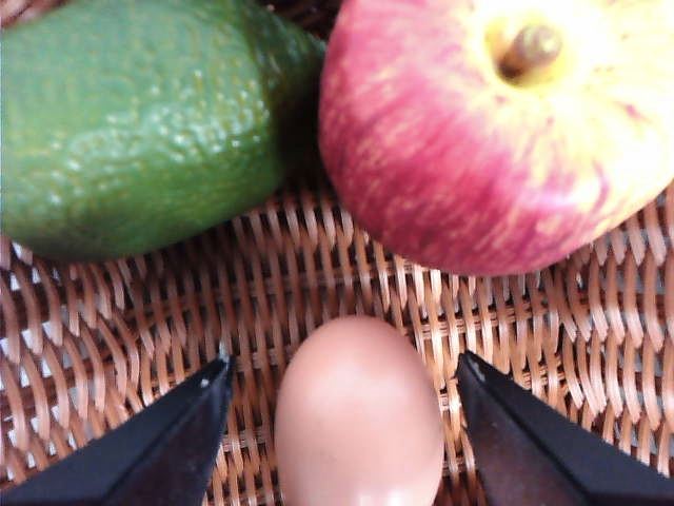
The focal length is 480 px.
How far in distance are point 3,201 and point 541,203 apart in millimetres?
98

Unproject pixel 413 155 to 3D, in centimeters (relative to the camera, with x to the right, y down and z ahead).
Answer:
(1.0, -1.5, 7.5)

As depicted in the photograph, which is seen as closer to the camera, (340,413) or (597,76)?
(597,76)

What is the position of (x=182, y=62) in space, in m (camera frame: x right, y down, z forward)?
(-0.031, -0.035, 0.088)

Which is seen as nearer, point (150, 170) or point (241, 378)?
point (150, 170)

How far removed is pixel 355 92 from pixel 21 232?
74mm

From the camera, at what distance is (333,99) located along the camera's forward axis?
0.271ft

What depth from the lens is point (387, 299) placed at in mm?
145

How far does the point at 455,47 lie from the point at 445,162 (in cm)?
1.7

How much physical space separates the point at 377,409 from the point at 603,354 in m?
0.071

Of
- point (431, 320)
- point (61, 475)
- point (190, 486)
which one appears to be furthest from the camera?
point (431, 320)

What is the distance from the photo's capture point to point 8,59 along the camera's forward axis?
86 mm

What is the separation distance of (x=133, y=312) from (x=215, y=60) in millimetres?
87

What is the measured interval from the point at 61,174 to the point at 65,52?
0.071ft

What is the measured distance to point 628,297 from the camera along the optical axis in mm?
124

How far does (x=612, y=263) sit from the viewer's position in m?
0.126

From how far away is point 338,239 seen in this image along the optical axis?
0.471 ft

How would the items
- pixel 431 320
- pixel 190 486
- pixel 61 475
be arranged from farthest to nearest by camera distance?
1. pixel 431 320
2. pixel 190 486
3. pixel 61 475

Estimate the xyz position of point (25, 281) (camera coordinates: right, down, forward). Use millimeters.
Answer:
(-80, 7, 119)

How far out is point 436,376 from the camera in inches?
5.77

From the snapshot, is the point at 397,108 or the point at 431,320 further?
the point at 431,320

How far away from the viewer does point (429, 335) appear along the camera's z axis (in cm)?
14.6

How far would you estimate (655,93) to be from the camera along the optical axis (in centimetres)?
7.3
